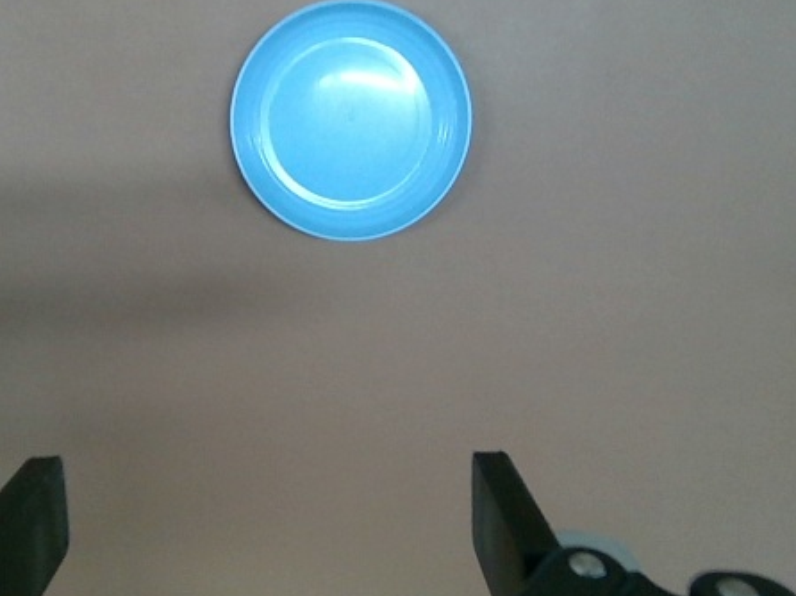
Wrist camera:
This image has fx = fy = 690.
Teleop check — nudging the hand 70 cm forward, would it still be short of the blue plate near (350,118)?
No
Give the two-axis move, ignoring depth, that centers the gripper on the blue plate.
4.4 cm right; 8.9 cm up
